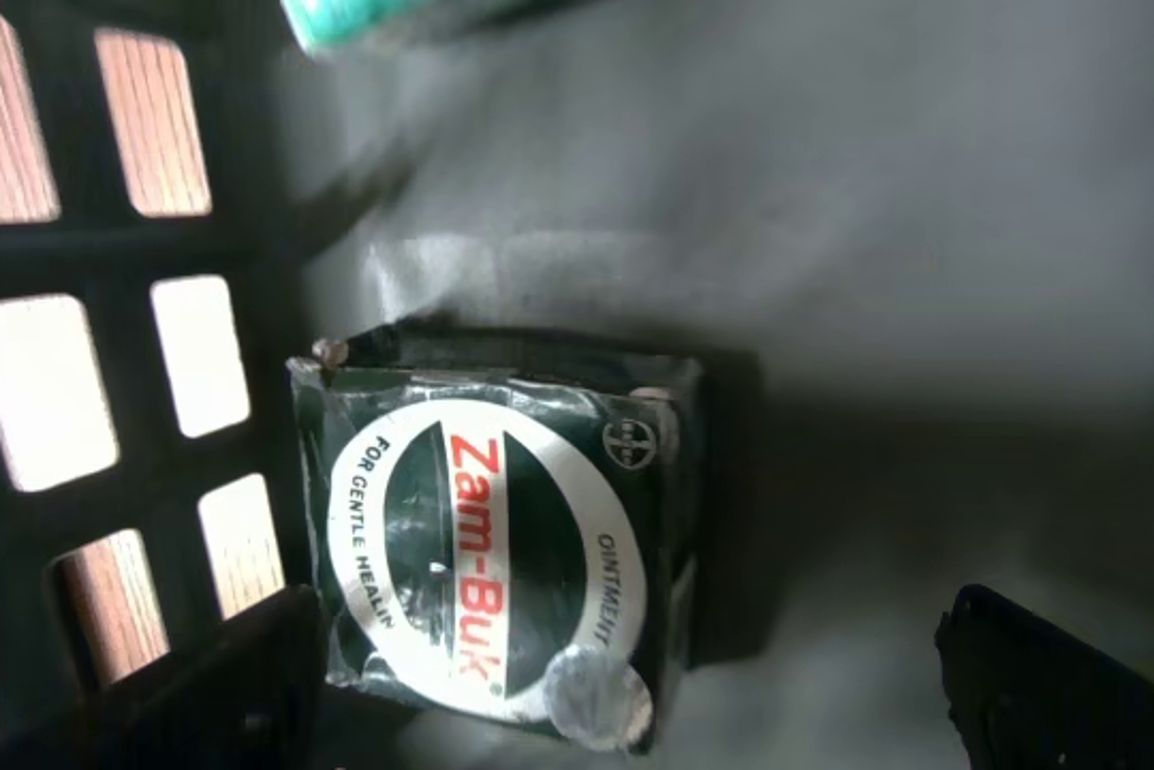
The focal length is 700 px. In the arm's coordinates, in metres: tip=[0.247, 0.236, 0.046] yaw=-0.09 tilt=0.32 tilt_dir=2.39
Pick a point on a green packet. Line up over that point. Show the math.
Green packet: at (505, 450)
Spot straight below the gripper: (631, 608)
Offset right in the picture ≈ -0.019 m
Offset up in the picture ≈ 0.022 m
Picture right, in the arm's axes = (cos(yaw), sin(yaw)) = (cos(-0.09), sin(-0.09)) = (0.996, -0.090)
Picture up, in the arm's axes = (-sin(yaw), cos(yaw)) = (0.090, 0.996)
Move = offset right * picture right + offset up * picture up = -0.019 * (0.996, -0.090) + 0.022 * (0.090, 0.996) = (-0.017, 0.024) m
Goal = tip + move = (0.247, 0.236) + (-0.017, 0.024) = (0.230, 0.260) m
Distance to move = sqrt((-0.017)^2 + 0.024^2) = 0.029 m
Lined up to begin with (within 0.02 m)? 0.029 >= 0.02, so no
